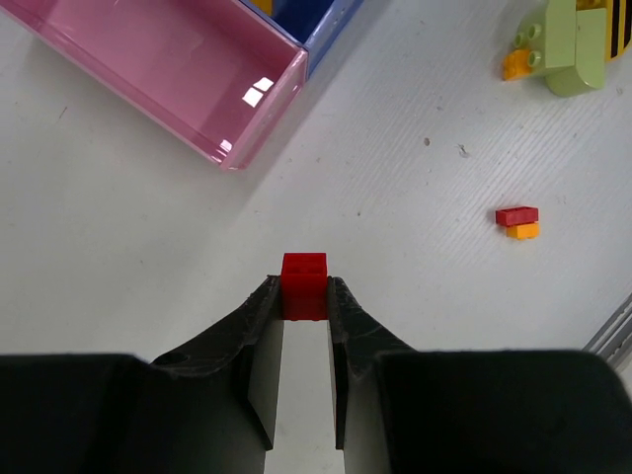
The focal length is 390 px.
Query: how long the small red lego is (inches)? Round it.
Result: 1 inch
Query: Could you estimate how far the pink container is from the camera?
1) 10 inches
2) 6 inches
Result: 1) 10 inches
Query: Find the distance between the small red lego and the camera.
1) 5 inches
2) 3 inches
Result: 1) 5 inches
